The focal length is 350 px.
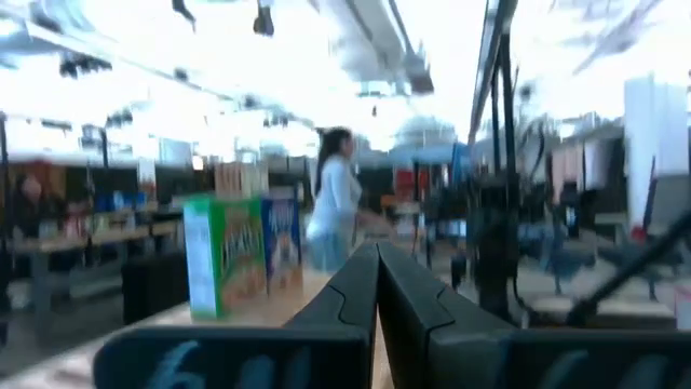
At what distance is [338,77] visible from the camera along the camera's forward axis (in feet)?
12.66

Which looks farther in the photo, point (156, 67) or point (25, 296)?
point (156, 67)

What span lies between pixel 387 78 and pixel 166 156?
252.9cm

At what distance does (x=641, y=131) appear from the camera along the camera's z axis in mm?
2970

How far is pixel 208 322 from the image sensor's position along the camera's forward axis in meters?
0.33

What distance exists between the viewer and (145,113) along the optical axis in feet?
12.61

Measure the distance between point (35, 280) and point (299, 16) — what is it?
3023 millimetres

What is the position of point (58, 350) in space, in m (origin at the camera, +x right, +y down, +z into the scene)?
(-2.054, 1.089, 2.457)

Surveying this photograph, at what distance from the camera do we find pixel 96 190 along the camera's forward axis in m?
3.45

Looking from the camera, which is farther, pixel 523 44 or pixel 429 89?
pixel 429 89

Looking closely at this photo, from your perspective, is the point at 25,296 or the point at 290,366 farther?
the point at 25,296

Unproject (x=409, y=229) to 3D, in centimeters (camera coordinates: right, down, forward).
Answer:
(33.6, 17.7, 191.5)

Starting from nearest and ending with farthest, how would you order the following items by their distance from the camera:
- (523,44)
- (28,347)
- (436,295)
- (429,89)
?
(436,295)
(28,347)
(523,44)
(429,89)

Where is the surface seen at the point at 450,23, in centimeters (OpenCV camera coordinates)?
(90.2, -152.8, 305.6)

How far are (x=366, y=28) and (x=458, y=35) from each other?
84.7cm

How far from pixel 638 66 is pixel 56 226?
16.147ft

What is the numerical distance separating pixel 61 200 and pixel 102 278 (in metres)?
0.89

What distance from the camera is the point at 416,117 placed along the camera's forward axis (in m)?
4.05

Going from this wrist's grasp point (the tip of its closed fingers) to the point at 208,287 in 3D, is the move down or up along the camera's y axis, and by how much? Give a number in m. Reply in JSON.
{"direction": "down", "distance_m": 0.070}

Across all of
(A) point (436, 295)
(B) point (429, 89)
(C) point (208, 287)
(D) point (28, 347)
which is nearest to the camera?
(A) point (436, 295)

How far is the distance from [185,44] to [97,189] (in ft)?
5.51

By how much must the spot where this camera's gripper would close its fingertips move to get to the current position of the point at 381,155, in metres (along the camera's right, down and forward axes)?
(0.385, -0.515, 4.022)

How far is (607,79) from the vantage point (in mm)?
3110

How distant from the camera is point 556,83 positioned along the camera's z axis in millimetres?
3292

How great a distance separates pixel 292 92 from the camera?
4097 mm

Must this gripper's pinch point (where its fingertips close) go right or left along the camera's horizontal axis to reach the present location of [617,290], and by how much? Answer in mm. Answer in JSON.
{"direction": "right", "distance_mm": 490}

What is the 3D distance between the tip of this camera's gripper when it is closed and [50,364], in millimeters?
311
